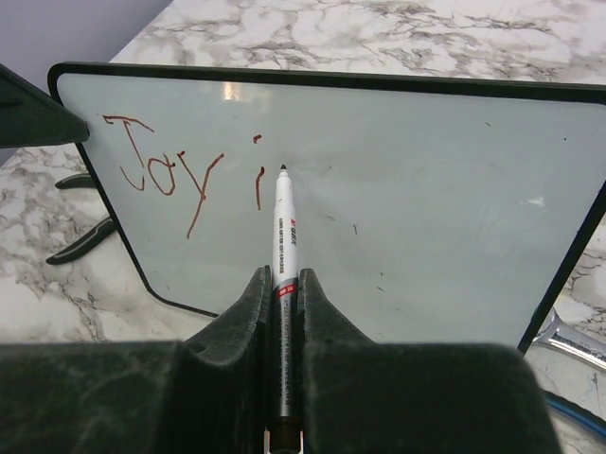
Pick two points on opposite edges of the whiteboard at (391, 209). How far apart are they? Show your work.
Real span: about 29.3 cm
Edges: (103, 196), (584, 219)
Span in the image = sqrt((584 - 103)^2 + (219 - 196)^2) = 482 px
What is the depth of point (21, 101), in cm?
20.5
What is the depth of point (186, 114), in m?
0.203
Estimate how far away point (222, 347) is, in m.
0.074
